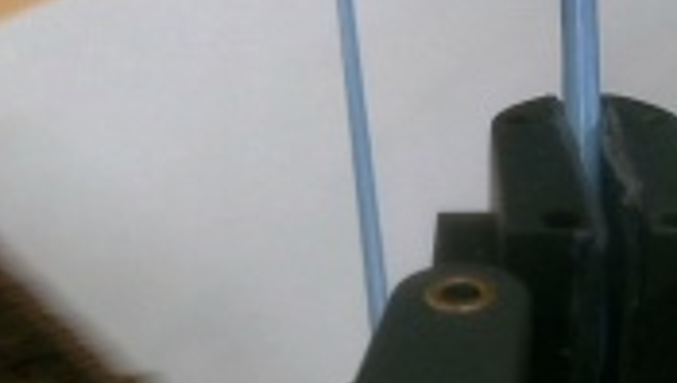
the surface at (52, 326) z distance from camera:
0.218 m
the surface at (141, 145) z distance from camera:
0.409 m
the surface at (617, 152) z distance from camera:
0.097 m
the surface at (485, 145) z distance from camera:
0.405 m
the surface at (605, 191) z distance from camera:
0.097 m
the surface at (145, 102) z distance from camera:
0.427 m
